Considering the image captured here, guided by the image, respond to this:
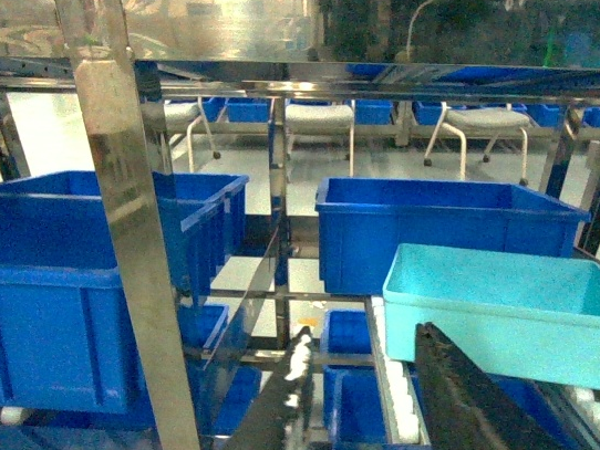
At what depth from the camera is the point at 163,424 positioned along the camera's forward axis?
40.1 centimetres

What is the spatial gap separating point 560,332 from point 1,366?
2.032 ft

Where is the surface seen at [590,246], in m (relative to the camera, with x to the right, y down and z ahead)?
(0.690, 0.050, 1.027)

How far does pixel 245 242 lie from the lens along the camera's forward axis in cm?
114.1

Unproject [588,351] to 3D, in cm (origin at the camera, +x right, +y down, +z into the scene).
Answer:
(34.6, 15.2, 51.4)

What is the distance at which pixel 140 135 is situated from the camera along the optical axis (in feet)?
0.926

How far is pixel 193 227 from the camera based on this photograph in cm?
63.0

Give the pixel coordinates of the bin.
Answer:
[517, 314]

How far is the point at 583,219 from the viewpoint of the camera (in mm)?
756

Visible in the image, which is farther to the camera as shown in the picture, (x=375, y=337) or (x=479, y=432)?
(x=375, y=337)

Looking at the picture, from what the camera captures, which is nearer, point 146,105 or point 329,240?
point 146,105

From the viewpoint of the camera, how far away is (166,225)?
31.8 cm

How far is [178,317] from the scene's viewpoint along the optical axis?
34.7 cm

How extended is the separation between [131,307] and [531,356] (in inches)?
18.42

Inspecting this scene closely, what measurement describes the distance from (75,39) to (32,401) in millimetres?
406

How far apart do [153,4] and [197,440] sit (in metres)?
0.353

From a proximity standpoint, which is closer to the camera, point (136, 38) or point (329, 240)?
point (136, 38)

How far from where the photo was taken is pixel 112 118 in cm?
27.9
